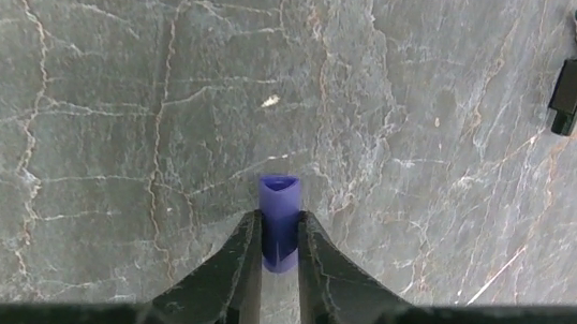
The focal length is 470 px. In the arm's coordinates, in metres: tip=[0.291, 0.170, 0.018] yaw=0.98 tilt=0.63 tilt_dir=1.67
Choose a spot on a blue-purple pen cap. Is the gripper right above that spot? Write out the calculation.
Blue-purple pen cap: pixel (279, 187)
Going straight down, the gripper lands at: (280, 219)
Error right in the picture ~ -0.001 m
Error up in the picture ~ 0.012 m
Picture right, in the arm's axes = (cos(yaw), sin(yaw)) = (cos(0.98), sin(0.98)) = (0.557, 0.830)
Picture up, in the arm's axes = (-sin(yaw), cos(yaw)) = (-0.830, 0.557)
Move = error right * picture right + error up * picture up = -0.001 * (0.557, 0.830) + 0.012 * (-0.830, 0.557) = (-0.011, 0.006) m
New position = tip + move = (0.291, 0.170) + (-0.011, 0.006) = (0.280, 0.176) m
Length of the move = sqrt((-0.011)**2 + 0.006**2) = 0.013 m
Lined up (within 0.02 m)? 0.013 < 0.02, so yes
